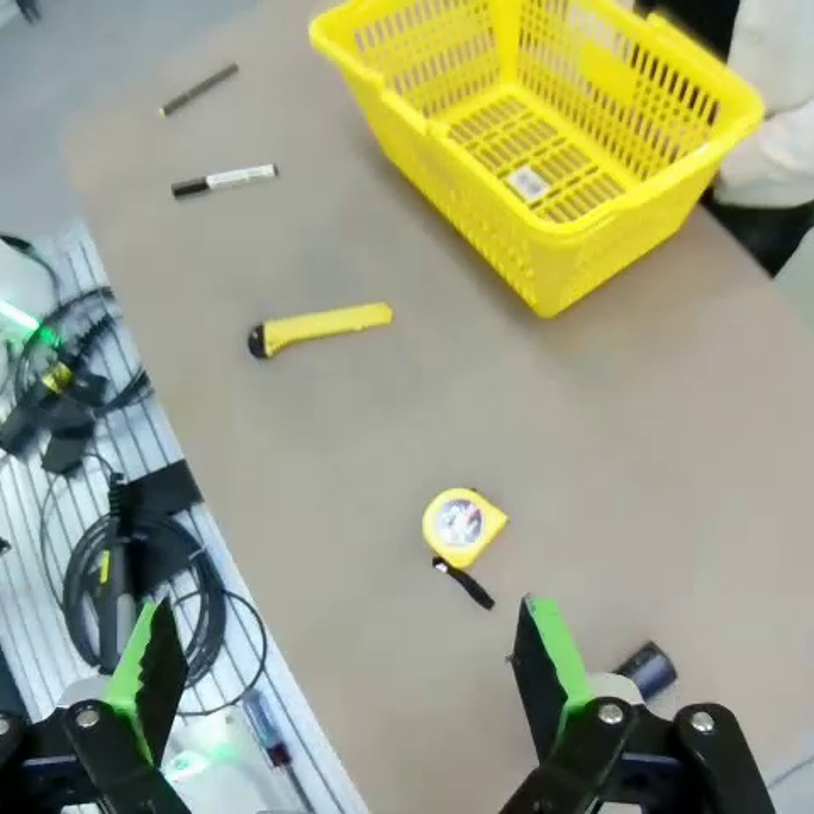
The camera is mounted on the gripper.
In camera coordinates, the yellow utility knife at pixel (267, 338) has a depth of 600 mm.
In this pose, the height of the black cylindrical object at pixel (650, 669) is 54 mm.
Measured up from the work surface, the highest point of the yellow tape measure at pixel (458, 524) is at 22 mm.
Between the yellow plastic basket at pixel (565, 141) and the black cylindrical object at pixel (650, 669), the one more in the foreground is the black cylindrical object.
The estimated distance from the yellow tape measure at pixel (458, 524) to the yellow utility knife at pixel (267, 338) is 261 mm.
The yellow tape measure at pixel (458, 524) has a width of 59 mm.
